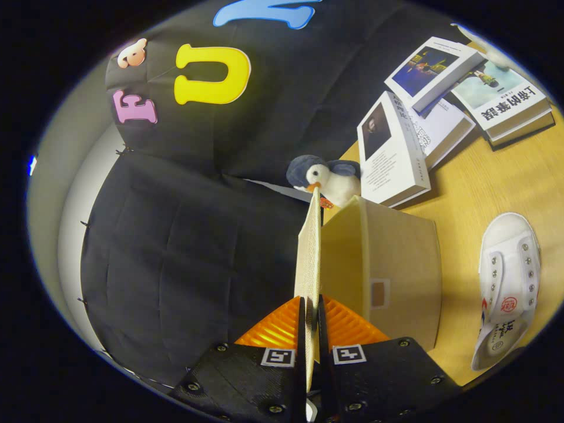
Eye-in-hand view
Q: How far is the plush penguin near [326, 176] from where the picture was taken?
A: 16.7 inches
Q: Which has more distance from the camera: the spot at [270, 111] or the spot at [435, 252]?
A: The spot at [270, 111]
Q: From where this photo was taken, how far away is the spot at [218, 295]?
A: 33.4 inches
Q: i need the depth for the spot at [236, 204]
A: 40.8 inches
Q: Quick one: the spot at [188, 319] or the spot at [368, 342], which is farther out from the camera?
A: The spot at [188, 319]
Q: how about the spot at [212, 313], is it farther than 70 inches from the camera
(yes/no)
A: No
